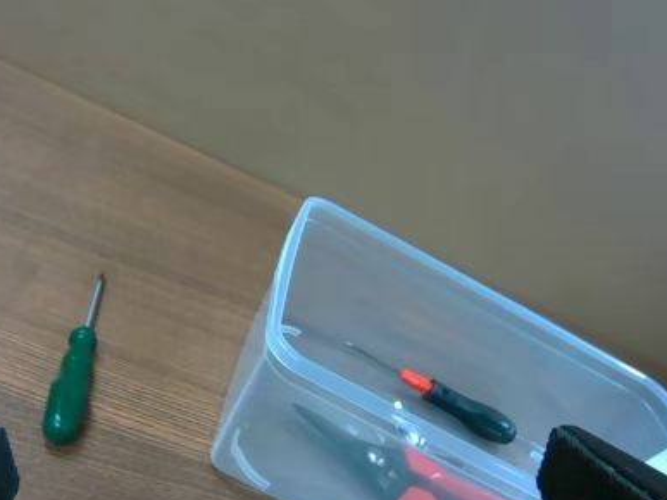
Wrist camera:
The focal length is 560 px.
(1) For this image, is the camera closer to the spot at <640, 333> or not, when compared with the spot at <259, 14>?
Solution: nope
(2) distance camera the spot at <264, 328>
Measure in metres.
Solution: 0.261 m
(3) Depth of the spot at <412, 123> from the viewer? Measure in metres.
Solution: 0.605 m
(4) How much distance separates the camera from the spot at <455, 18>? Measure in metres.
Solution: 0.553 m
